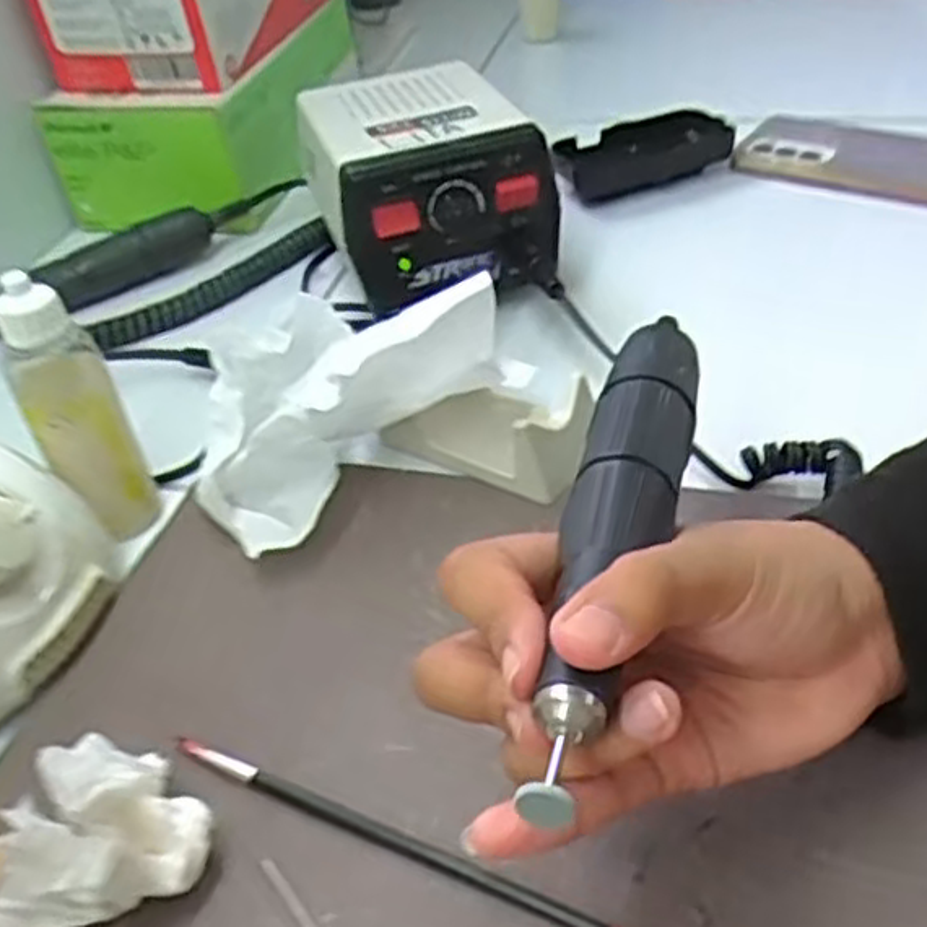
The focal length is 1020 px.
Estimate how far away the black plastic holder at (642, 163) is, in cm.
64.6
